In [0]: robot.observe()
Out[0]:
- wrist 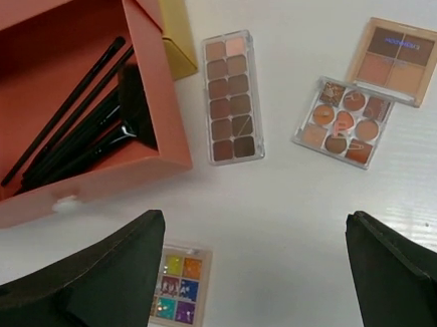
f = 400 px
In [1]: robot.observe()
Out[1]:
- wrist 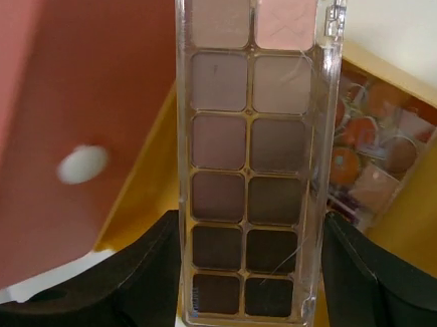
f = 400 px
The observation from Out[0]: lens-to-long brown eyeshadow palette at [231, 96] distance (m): 0.382
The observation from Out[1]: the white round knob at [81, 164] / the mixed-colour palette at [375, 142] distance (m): 0.143
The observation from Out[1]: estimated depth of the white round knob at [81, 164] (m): 0.177
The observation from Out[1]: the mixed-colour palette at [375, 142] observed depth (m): 0.205
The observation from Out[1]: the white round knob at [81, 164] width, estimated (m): 0.024
